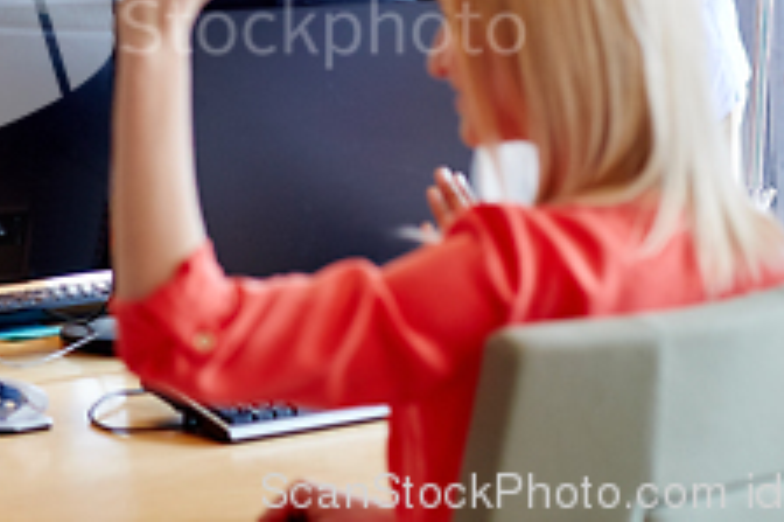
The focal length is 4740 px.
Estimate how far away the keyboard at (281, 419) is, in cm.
389.4
